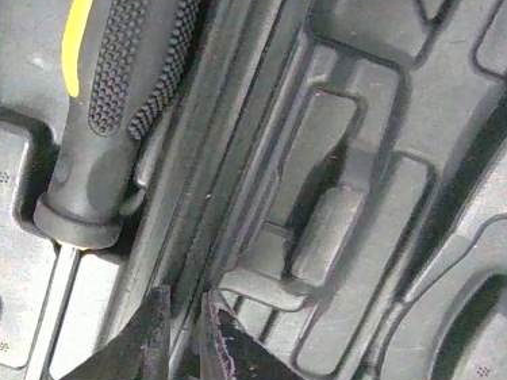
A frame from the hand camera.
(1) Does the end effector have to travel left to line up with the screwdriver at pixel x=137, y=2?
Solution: yes
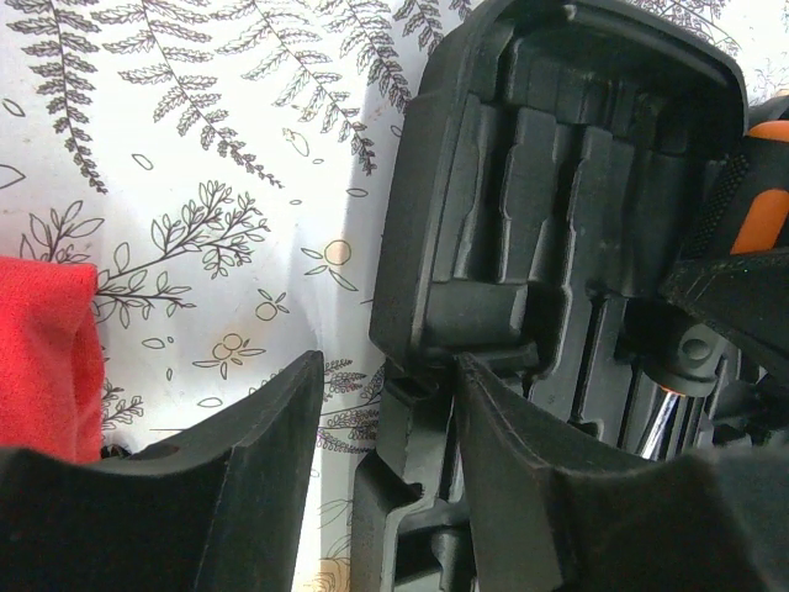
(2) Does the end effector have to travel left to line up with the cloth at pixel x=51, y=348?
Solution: yes
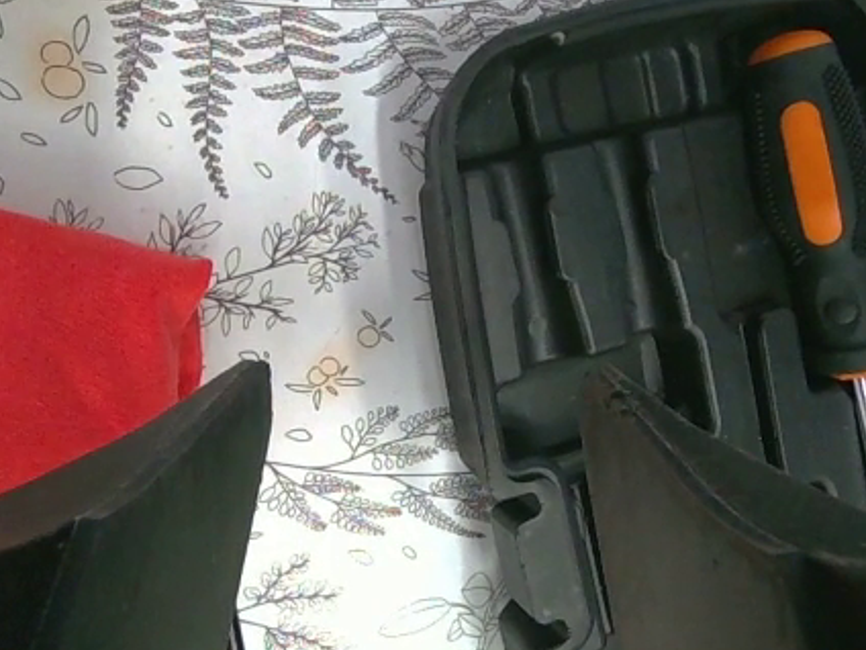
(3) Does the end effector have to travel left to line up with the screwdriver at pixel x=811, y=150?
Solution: no
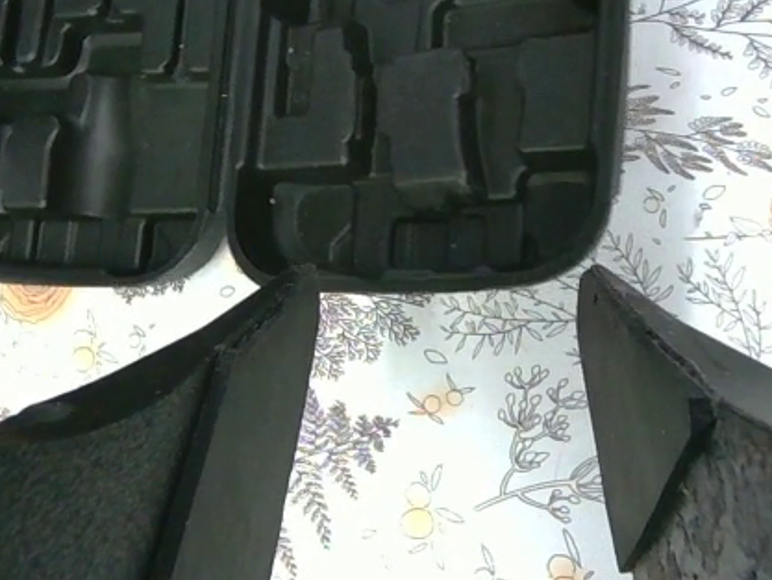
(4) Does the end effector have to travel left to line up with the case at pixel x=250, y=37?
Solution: yes
